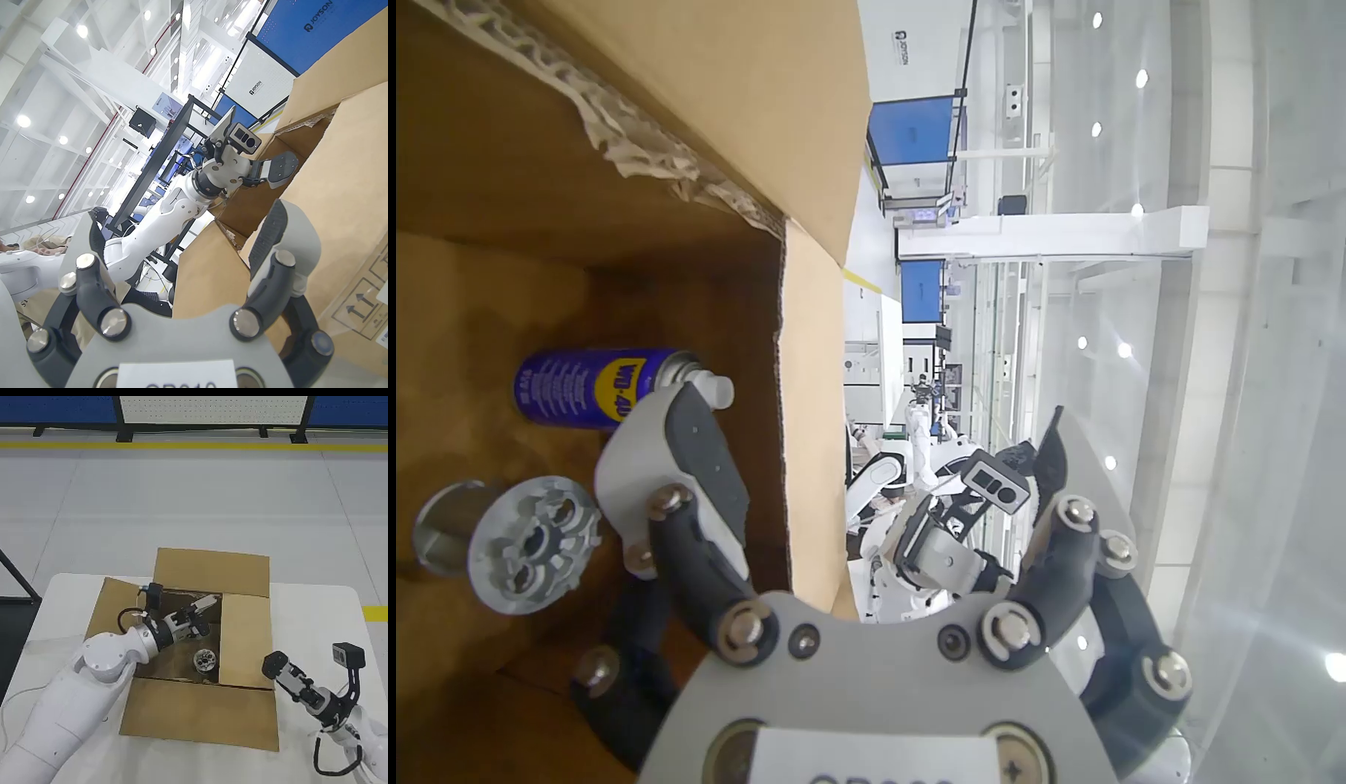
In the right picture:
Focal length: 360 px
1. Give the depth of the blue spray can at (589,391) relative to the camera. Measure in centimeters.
17.3cm
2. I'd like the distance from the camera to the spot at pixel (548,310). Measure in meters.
0.200m
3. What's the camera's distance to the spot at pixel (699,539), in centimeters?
7.1cm
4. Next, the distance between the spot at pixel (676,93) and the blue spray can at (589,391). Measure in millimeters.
151mm
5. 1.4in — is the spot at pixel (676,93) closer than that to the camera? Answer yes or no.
no
